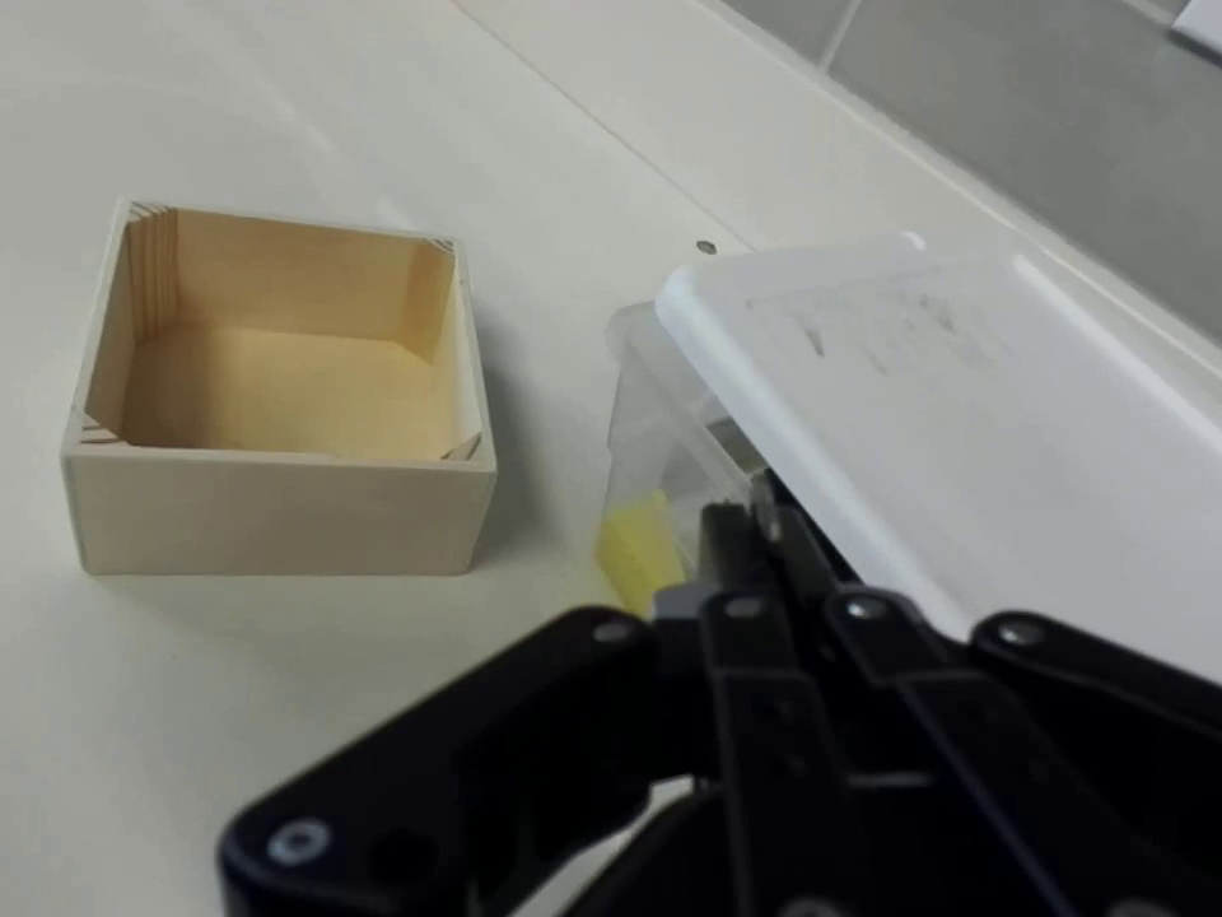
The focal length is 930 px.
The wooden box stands 6.1 cm high.
